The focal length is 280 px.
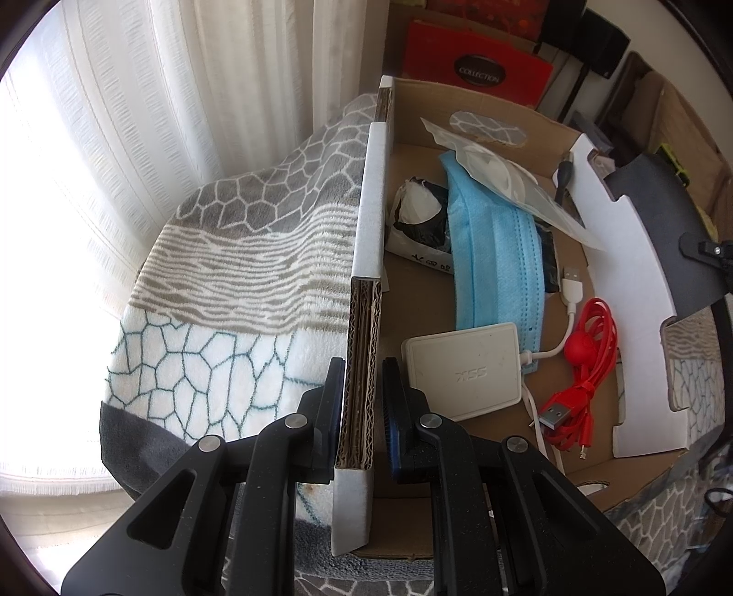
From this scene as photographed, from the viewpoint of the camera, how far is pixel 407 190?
15.0cm

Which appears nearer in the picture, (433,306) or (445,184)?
(433,306)

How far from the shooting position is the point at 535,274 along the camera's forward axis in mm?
123

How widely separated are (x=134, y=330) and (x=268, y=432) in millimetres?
214

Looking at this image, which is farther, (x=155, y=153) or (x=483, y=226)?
(x=155, y=153)

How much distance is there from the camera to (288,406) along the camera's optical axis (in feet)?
0.411

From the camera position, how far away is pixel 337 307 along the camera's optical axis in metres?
0.148

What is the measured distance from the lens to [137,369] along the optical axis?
0.183 m

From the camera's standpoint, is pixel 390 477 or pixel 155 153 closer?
pixel 390 477

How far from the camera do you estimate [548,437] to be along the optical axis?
104 mm

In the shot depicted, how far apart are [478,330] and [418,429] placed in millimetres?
59

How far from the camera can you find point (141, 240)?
0.822ft

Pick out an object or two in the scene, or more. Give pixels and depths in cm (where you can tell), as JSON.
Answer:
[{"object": "blue face mask", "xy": [495, 257], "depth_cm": 12.7}, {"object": "white charger", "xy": [465, 372], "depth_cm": 11.3}, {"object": "red cable", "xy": [582, 367]}, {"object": "clear packet", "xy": [499, 178]}, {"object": "cardboard box", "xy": [366, 257], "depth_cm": 8.7}]

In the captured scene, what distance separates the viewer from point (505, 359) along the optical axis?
0.377 ft

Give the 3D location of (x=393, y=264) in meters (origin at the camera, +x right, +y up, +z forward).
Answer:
(0.017, 0.018, 0.157)

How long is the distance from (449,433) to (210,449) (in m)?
0.068

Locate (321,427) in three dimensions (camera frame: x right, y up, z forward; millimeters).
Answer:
(-13, -39, 78)

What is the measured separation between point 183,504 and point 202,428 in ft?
0.490
